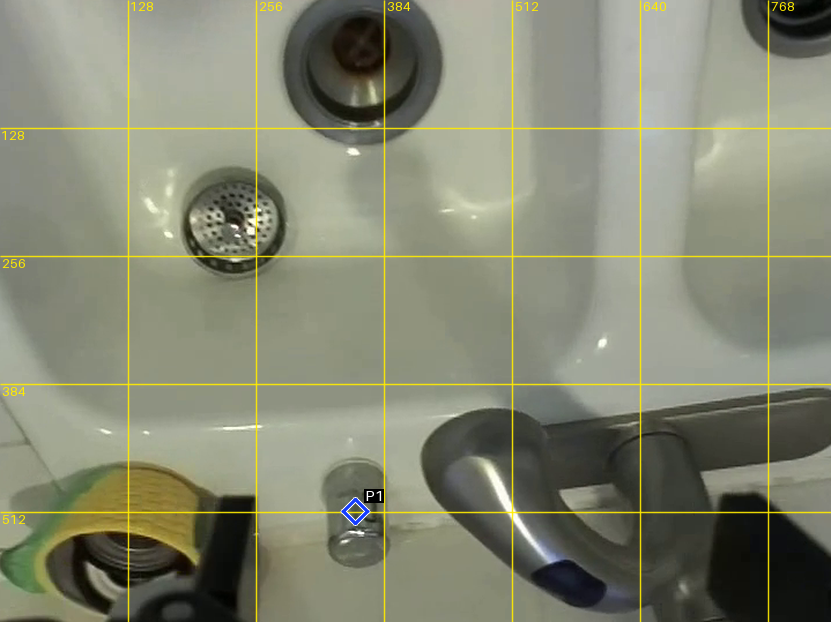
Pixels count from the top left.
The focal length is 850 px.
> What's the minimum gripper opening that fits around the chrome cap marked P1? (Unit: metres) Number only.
0.041
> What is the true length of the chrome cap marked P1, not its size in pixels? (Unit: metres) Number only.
0.075
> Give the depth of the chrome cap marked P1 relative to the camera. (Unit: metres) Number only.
0.554
